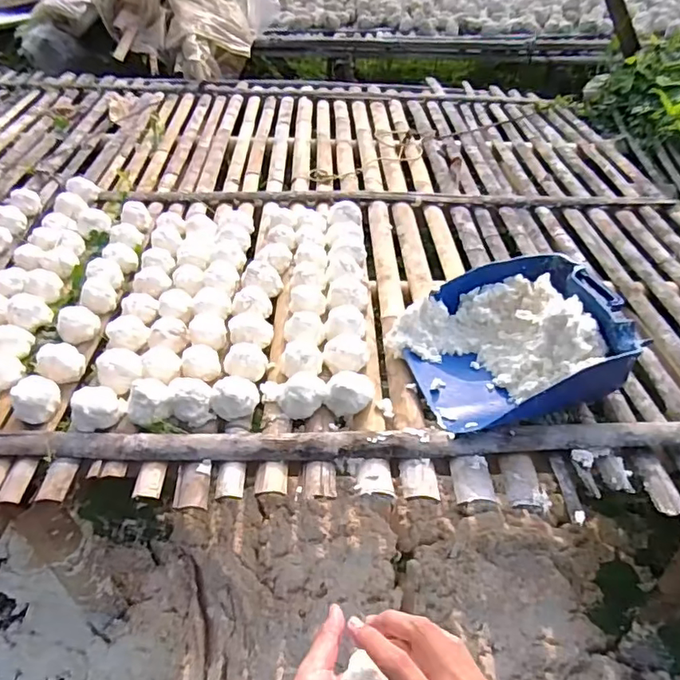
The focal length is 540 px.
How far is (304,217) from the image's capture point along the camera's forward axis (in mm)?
1264

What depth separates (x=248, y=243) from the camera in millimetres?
1198

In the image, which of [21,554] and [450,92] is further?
[450,92]

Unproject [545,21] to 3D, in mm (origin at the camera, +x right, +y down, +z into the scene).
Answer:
(899, -1395, 2400)

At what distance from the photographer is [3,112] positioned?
1788mm

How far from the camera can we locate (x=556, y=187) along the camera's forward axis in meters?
1.460

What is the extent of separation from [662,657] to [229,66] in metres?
2.359

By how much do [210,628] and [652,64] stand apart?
2.153m

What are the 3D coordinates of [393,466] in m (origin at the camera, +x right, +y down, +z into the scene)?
(0.078, 0.186, 0.789)

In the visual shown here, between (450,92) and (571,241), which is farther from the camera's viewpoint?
(450,92)

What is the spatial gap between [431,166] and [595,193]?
43.9 cm

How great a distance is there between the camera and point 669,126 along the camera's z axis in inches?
63.40

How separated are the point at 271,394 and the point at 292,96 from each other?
1.443 metres

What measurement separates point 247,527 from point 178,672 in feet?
1.097

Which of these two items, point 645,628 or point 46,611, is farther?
point 46,611

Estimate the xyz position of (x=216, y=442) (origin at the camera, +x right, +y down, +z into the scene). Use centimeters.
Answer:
(-18.4, 15.2, 79.1)

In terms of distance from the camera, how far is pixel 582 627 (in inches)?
45.59

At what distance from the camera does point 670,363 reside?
3.147ft

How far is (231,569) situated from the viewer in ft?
4.080

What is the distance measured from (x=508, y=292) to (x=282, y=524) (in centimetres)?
78.9

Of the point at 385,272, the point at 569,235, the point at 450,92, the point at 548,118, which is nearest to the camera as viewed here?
the point at 385,272

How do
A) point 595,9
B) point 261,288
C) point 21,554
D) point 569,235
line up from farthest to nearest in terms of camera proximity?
point 595,9 > point 21,554 > point 569,235 > point 261,288

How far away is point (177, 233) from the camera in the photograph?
119.0 centimetres
